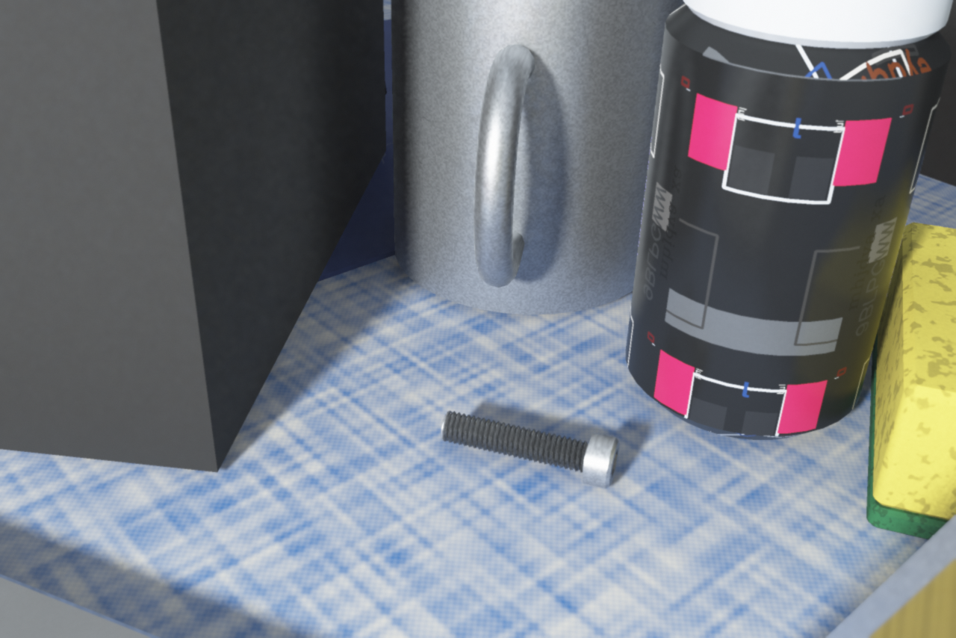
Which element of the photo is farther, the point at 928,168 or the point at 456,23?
the point at 928,168

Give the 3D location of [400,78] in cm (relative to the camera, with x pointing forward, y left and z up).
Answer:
(30.5, 2.2, 6.9)

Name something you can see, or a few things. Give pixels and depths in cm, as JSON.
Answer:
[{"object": "mug", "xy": [559, 147], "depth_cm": 28.9}]

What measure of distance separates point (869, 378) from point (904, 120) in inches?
3.74

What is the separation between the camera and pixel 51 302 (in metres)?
0.232

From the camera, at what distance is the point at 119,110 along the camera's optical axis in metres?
0.205

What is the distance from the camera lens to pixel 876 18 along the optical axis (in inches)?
8.30

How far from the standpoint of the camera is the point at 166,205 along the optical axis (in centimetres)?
21.5

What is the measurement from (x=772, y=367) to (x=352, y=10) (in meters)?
0.182

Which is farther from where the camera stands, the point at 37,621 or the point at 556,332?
the point at 556,332

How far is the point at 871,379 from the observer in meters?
0.295

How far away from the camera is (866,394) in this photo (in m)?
0.289

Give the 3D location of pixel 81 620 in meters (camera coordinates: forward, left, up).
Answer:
(0.199, 0.075, -0.057)

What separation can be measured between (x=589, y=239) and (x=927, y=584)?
20.1 cm

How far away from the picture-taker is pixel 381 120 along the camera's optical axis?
0.405 m

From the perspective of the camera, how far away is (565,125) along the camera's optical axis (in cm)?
28.6

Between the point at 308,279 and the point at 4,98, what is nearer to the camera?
the point at 4,98

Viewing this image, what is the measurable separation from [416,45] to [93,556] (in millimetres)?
156
